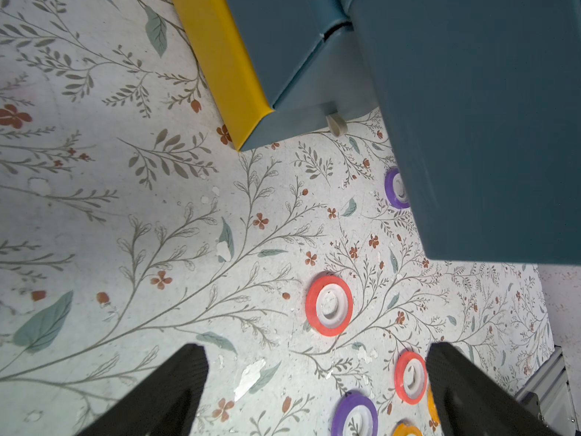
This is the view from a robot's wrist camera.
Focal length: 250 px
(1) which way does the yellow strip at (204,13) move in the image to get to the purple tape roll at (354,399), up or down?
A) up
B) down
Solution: B)
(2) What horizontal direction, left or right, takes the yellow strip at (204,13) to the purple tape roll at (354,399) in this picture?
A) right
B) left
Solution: A)
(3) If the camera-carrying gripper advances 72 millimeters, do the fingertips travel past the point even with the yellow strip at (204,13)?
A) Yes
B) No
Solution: B)
